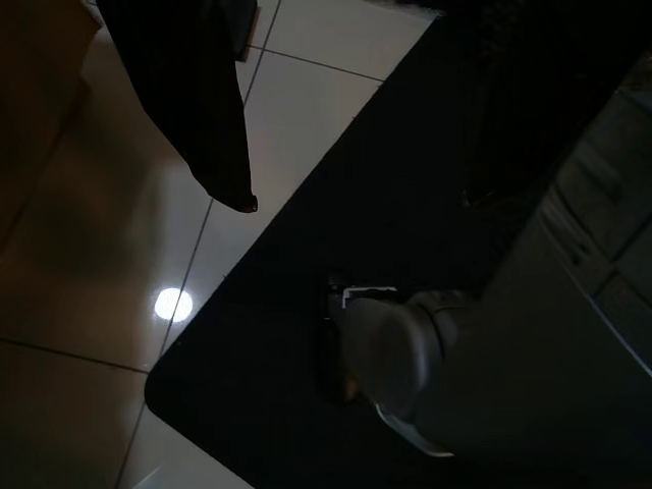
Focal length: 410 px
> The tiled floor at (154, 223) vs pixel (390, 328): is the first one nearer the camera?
No.
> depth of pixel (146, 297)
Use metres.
The depth is 0.601 m.
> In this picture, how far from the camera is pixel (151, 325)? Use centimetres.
Somewhere near 59.9 cm.
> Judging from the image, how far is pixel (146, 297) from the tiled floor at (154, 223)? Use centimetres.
roughly 10.9 cm
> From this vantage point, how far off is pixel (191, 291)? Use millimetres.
It's 607 mm away.
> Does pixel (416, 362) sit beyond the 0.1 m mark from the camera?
Yes.
